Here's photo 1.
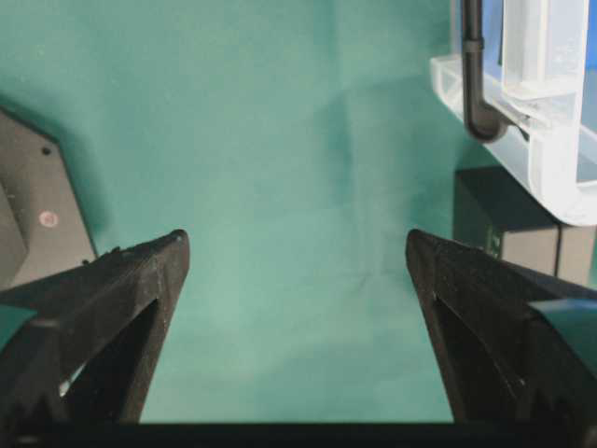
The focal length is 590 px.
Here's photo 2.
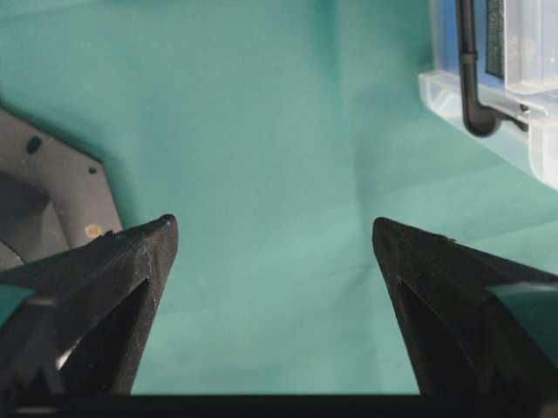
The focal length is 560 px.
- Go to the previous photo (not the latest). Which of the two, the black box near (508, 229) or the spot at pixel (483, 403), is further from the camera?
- the black box near (508, 229)
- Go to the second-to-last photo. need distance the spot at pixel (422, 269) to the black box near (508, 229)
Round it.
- approx. 21 centimetres
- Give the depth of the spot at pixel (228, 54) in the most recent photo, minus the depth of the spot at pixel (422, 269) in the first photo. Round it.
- 23 centimetres
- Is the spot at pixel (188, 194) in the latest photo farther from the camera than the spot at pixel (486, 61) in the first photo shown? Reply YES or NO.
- YES
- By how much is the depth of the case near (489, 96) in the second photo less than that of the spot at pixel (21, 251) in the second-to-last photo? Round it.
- 7 centimetres
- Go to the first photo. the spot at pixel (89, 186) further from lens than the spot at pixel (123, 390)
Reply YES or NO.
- YES
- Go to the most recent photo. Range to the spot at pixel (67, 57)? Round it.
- approx. 36 centimetres
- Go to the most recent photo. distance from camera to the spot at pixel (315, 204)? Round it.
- approx. 44 centimetres
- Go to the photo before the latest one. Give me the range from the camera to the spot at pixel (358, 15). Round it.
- approx. 35 centimetres
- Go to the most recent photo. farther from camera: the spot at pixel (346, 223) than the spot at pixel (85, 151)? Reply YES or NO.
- YES
